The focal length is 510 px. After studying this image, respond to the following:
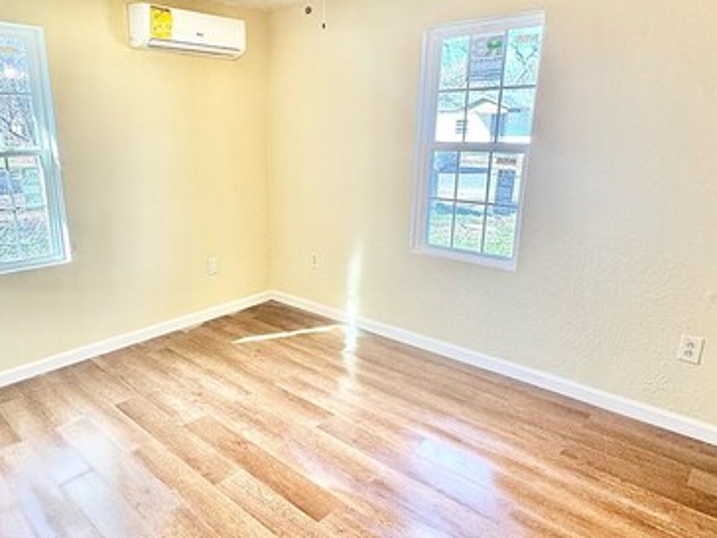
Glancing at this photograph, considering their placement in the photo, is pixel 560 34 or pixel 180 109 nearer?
pixel 560 34

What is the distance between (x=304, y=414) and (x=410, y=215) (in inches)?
56.4

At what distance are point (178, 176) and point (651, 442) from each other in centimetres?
309

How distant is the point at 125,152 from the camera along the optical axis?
120 inches

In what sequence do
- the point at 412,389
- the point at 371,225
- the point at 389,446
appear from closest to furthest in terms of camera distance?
the point at 389,446
the point at 412,389
the point at 371,225

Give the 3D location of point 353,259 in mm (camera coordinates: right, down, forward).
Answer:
(-68, -71, 3644)

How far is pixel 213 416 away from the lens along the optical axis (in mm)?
2489

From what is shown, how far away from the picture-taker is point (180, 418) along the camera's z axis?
2452 millimetres

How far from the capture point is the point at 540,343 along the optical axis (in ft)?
9.66

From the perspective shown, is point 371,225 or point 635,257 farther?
point 371,225

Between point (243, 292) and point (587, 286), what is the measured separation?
8.20 ft

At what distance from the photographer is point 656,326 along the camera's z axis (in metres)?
2.57

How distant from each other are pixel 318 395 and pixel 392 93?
189 cm

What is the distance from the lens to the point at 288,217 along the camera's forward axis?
13.1 ft

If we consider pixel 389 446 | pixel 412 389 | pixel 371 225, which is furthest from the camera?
pixel 371 225

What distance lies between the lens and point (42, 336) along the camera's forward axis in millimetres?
2831

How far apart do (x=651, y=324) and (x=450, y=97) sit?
1587 millimetres

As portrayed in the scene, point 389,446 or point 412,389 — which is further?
point 412,389

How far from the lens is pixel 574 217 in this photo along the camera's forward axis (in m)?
2.69

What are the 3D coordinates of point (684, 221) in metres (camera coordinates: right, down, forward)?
(1.39, -0.21, 2.42)

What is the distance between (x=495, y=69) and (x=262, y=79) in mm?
1783

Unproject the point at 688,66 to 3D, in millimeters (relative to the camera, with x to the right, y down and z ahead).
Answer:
(1348, -849, 2307)

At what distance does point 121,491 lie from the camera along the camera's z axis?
1.94m
